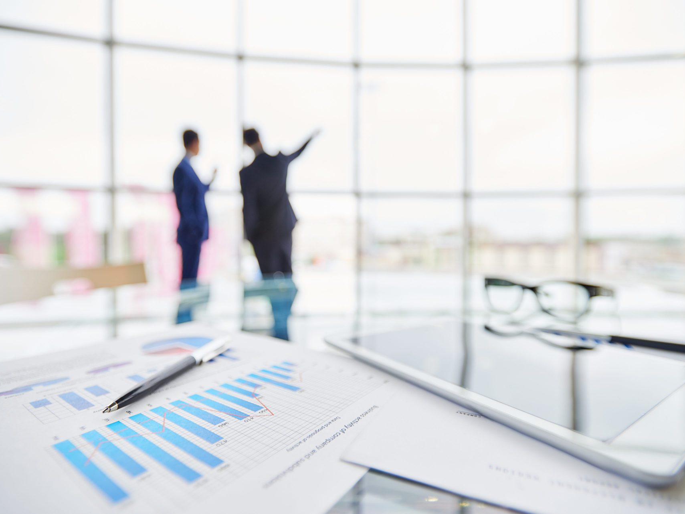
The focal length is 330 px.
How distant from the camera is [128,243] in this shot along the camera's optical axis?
117 inches

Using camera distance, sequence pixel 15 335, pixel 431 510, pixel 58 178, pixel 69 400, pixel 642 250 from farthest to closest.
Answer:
pixel 642 250 > pixel 58 178 > pixel 15 335 > pixel 69 400 > pixel 431 510

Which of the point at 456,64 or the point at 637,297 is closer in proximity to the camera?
the point at 637,297

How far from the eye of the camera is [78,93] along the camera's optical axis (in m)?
2.72

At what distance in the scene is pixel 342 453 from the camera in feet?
0.78

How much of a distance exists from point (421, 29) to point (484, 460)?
12.8ft

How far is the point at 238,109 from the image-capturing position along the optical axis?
300 cm

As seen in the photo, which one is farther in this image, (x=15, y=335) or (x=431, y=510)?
(x=15, y=335)

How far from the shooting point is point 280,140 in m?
3.23

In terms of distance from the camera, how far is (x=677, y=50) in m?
2.95

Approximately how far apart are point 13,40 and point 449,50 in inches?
144

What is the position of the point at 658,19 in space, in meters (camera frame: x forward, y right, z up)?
(3.00, 2.90, 2.18)

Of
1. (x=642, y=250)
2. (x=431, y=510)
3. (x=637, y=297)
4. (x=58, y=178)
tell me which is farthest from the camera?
(x=642, y=250)

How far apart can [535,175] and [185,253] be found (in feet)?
10.6

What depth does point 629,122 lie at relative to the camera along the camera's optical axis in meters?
3.11

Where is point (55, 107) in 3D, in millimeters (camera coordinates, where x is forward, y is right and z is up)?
(2733, -2389, 1245)

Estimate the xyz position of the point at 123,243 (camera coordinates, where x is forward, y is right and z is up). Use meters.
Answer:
(2.93, -1.95, 0.12)

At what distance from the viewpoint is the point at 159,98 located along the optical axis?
2929mm

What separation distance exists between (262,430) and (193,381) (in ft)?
0.45

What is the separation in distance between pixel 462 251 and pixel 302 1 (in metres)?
2.91

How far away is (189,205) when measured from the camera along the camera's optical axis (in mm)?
2323

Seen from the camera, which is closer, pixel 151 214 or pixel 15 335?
pixel 15 335

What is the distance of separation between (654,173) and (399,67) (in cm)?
254
